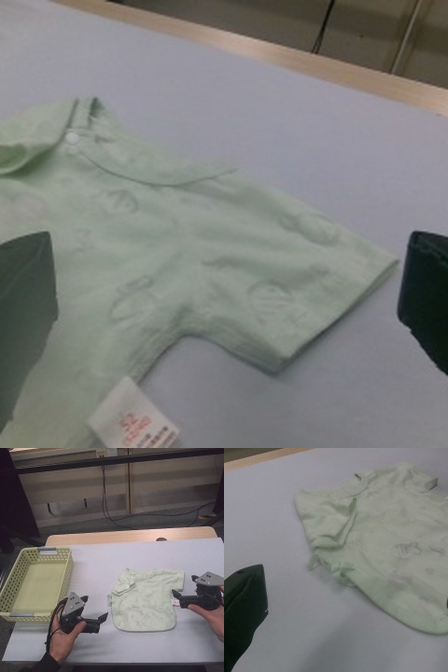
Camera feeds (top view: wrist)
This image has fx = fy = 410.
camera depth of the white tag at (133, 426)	13.8 cm
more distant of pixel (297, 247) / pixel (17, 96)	Pixel (17, 96)
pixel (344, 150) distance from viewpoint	27.5 cm
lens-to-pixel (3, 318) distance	6.7 cm
